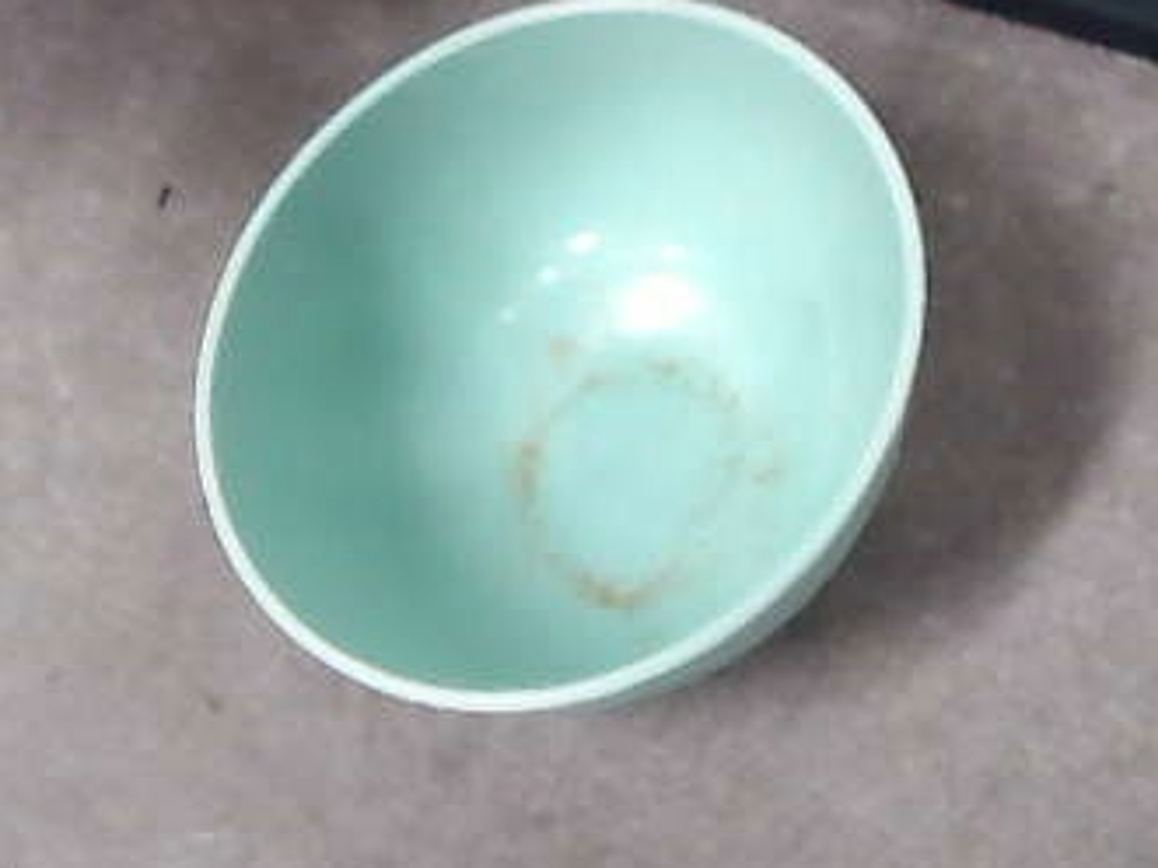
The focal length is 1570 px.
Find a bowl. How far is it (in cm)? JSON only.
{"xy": [565, 323], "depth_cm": 30.0}
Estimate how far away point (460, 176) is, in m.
0.28
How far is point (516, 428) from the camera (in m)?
0.30
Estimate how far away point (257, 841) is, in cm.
30.5
